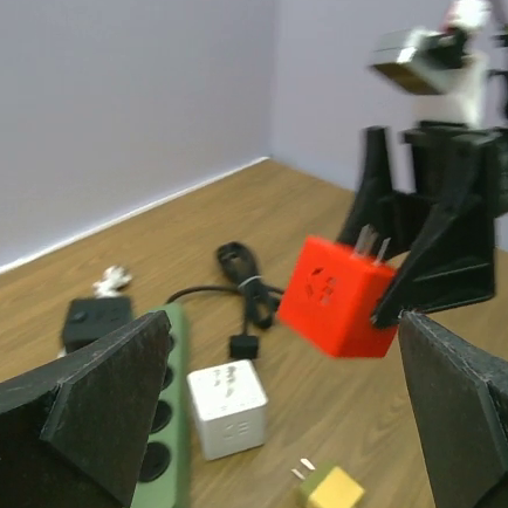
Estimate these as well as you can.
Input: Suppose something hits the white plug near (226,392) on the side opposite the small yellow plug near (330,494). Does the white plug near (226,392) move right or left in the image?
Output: right
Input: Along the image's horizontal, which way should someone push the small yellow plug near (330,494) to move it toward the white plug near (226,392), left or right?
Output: left
